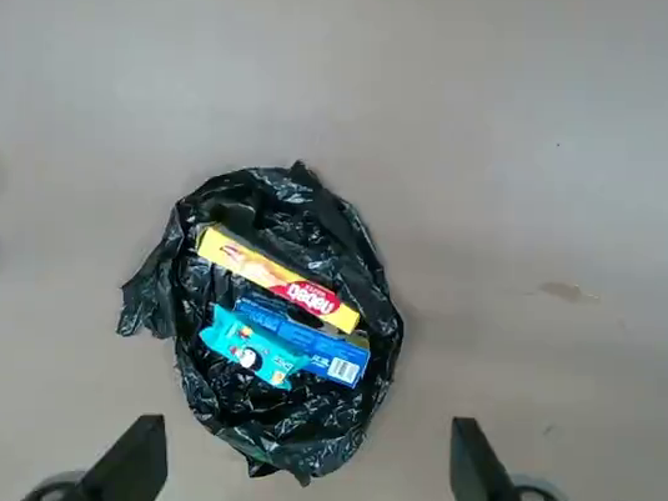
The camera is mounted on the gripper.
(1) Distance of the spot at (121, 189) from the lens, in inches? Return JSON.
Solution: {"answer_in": 24.6}
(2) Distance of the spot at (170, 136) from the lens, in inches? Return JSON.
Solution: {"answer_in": 24.1}
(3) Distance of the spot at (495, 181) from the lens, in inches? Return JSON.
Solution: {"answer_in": 24.5}
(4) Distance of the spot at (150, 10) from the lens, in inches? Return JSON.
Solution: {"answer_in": 23.1}
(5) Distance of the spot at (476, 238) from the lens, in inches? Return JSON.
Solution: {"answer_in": 25.0}
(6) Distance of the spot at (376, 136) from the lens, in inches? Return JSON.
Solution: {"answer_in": 24.1}
